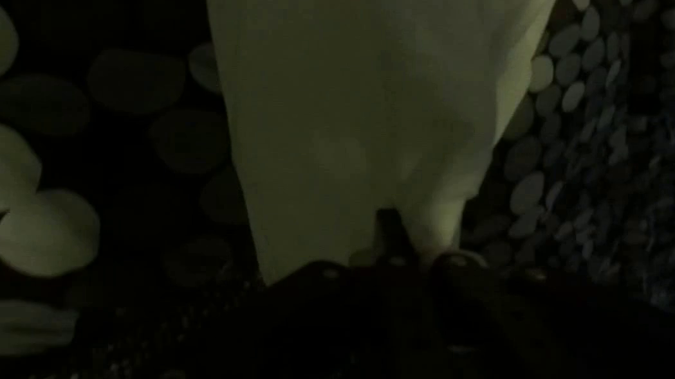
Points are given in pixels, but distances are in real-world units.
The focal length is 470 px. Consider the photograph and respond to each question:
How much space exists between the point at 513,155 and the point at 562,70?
0.084 metres

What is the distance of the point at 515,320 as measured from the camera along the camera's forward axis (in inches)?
3.83

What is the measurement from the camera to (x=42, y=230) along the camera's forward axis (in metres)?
0.269

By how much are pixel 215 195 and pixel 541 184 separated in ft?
1.118

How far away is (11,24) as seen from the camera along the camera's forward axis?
0.727 feet

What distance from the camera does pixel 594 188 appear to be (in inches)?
21.57

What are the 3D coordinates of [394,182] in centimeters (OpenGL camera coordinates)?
(2.0, 0.2, -16.5)

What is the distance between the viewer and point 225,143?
0.304m

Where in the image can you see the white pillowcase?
[347,99]

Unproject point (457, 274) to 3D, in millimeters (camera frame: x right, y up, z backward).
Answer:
(31, -22, -123)

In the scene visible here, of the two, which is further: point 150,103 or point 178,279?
point 178,279

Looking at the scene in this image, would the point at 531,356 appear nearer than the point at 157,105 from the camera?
Yes

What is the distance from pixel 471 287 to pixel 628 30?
0.444 m

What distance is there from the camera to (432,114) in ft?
0.513

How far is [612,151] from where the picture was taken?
532 millimetres

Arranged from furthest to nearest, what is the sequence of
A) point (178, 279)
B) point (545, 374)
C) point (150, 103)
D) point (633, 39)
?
point (633, 39) → point (178, 279) → point (150, 103) → point (545, 374)

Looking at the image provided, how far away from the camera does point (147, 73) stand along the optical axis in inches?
10.30

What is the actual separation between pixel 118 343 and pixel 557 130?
0.421m
